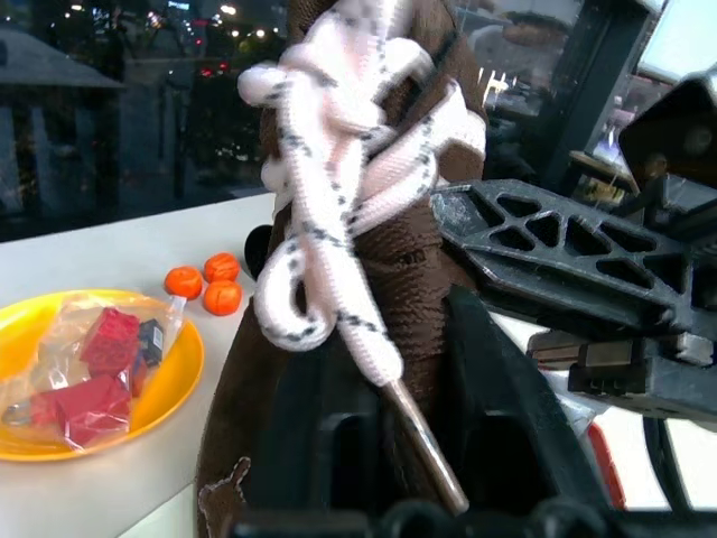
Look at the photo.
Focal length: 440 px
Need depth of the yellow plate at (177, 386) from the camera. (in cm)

38.3 cm.

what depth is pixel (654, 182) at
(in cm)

12.2 cm.

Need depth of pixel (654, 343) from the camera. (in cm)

10.1 cm.

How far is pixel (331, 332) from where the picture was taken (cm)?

6.6 cm.

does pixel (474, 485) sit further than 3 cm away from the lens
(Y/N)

Y.

